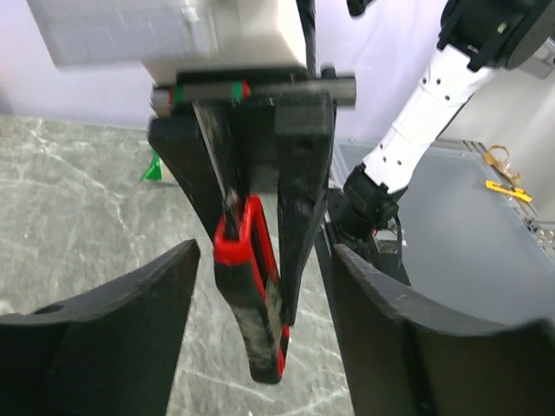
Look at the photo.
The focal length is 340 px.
In camera coordinates, the surface at (511, 149) has a depth of 104.3 cm.
From the viewpoint, the surface at (206, 268) is farther than the surface at (438, 123) by approximately 8.2 cm.
In the comparison between the surface at (208, 278) and the surface at (426, 127), the closer to the camera is the surface at (426, 127).
As far as I can tell, the surface at (347, 24) is 63.4 cm from the camera.
The surface at (33, 196) lies at roughly 51.5 cm from the camera.
